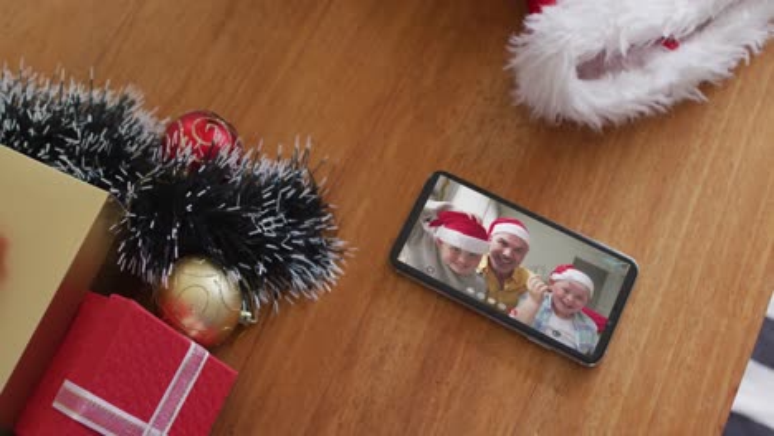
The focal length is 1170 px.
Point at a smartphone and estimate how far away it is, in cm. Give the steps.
Location: (516, 268)
Opposite edges: (410, 215), (619, 317)
Size in pixels = sqrt((619 - 410)^2 + (317 - 215)^2) = 233 px
Physical size ≈ 16.3 cm
Distance = focal length * physical size / size in pixels = 1170 * 16.3 / 233 = 81.8 cm
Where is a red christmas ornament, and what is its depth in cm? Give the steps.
Location: (200, 136)
Opposite edges: (164, 137), (237, 134)
Size in pixels = sqrt((237 - 164)^2 + (137 - 134)^2) = 73 px
Physical size ≈ 4.9 cm
Distance = focal length * physical size / size in pixels = 1170 * 4.9 / 73 = 78.5 cm
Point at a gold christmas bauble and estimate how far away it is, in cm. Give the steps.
Location: (200, 301)
Opposite edges: (174, 265), (227, 336)
Size in pixels = sqrt((227 - 174)^2 + (336 - 265)^2) = 89 px
Physical size ≈ 5.8 cm
Distance = focal length * physical size / size in pixels = 1170 * 5.8 / 89 = 76.2 cm
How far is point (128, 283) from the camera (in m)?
0.80
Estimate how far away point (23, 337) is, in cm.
70.1
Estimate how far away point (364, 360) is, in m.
0.81
